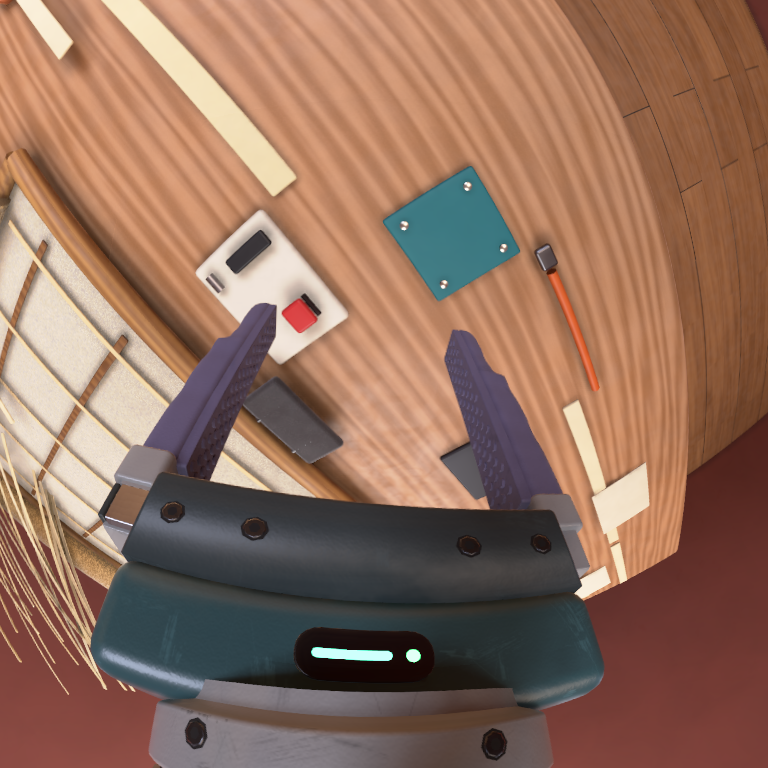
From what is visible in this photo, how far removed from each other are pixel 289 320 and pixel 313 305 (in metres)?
0.028

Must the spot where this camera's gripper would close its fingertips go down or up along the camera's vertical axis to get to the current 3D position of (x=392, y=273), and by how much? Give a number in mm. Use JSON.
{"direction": "up", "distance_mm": 84}

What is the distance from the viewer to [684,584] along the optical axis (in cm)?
131.3

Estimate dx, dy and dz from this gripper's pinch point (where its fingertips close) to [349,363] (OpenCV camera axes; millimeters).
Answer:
(-29, 1, 234)

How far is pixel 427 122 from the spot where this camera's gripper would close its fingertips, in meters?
0.234

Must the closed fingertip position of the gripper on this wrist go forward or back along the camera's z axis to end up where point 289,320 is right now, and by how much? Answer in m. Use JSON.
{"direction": "forward", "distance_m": 0.173}

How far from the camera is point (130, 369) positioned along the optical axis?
0.364 m

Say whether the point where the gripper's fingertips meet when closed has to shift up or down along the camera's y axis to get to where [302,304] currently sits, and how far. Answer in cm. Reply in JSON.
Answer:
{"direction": "up", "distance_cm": 5.1}

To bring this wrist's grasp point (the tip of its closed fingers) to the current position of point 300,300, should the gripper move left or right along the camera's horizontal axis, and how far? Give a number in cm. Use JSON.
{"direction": "left", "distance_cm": 6.9}

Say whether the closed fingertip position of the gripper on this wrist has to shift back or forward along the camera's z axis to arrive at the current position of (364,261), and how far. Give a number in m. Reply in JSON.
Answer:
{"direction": "forward", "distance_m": 0.171}

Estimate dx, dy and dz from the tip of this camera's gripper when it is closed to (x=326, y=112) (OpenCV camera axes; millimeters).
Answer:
(-41, -215, 89)

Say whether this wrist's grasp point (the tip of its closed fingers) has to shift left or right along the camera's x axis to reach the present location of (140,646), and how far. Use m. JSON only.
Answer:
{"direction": "left", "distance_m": 0.023}

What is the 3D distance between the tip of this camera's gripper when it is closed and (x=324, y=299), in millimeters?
196

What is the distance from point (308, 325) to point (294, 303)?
0.026 m

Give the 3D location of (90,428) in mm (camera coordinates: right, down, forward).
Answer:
(-450, 68, 427)

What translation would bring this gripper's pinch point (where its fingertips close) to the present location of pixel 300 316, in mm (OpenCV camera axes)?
(-70, -40, 171)

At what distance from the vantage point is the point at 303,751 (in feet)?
0.068

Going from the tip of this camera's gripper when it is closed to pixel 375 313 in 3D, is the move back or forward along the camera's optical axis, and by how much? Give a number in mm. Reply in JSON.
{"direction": "forward", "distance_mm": 201}

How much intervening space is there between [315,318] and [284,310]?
31 millimetres

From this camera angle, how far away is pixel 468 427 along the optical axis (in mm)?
128
